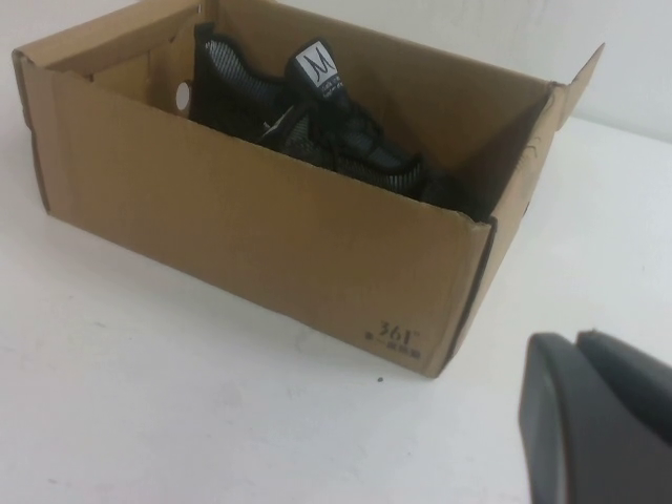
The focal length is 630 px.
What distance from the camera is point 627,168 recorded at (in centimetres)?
63.2

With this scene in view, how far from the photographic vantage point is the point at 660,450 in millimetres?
76

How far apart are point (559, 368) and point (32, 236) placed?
42.5 centimetres

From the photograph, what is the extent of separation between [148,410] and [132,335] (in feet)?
0.189

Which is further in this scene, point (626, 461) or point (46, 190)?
point (46, 190)

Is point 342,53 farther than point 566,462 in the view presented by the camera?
Yes

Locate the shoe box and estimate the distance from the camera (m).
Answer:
(261,226), 0.377 m

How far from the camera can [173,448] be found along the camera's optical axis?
0.334 metres

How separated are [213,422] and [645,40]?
1.934ft

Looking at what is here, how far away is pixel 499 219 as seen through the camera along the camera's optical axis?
1.033ft

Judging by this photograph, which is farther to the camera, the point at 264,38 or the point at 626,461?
the point at 264,38

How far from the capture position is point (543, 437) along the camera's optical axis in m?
0.108

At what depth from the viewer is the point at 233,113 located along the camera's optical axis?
0.499 metres

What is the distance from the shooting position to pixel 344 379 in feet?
1.254

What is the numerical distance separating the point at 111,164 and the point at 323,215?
16.0cm

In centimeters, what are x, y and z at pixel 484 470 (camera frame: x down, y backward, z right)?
(11.5, -34.6, 8.5)

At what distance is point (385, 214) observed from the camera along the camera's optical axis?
0.330m

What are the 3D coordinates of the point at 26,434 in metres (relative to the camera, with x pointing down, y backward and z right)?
(0.091, -0.330, -0.156)
